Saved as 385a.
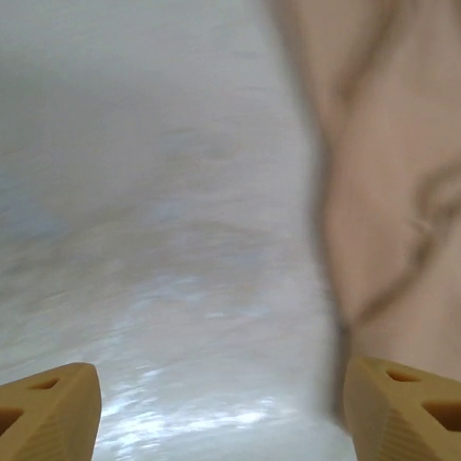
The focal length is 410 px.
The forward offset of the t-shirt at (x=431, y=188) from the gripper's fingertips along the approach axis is 157 millimeters.
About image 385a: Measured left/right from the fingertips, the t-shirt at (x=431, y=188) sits 124 millimeters right.
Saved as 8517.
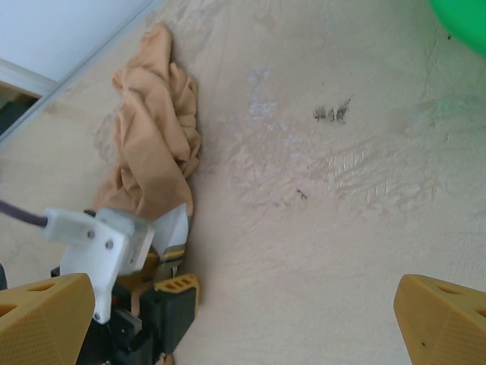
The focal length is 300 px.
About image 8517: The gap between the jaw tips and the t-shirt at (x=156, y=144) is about 254 millimeters.
